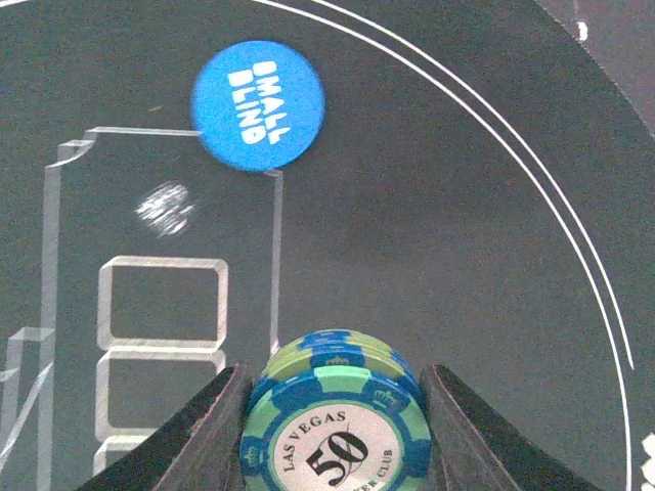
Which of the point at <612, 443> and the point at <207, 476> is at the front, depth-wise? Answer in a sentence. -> The point at <612, 443> and the point at <207, 476> differ in depth, and the closer of them is the point at <207, 476>.
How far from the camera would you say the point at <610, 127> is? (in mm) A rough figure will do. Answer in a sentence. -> The camera depth at the point at <610, 127> is 163 mm.
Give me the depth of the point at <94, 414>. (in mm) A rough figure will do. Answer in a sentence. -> Relative to the camera, the point at <94, 414> sits at a depth of 152 mm.
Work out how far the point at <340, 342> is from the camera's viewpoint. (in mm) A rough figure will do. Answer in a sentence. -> The point at <340, 342> is at a depth of 87 mm.
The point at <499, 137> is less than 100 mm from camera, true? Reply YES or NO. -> NO.
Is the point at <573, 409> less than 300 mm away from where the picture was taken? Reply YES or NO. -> YES.
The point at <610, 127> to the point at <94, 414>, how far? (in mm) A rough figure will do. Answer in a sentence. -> As the crow flies, the point at <610, 127> to the point at <94, 414> is 236 mm.
